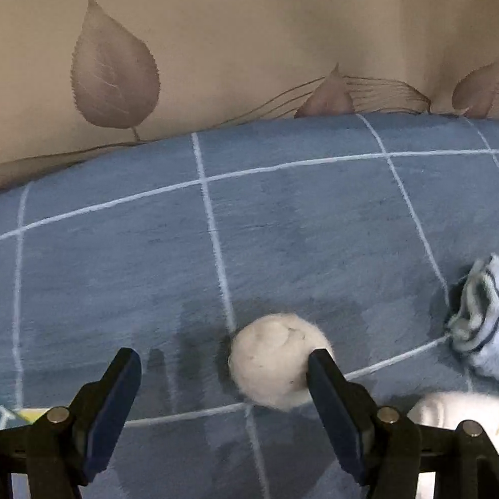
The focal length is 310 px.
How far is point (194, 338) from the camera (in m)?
0.144
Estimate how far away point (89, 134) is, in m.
0.166
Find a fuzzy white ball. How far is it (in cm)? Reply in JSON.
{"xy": [271, 352], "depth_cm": 11.4}
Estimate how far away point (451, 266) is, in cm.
14.8
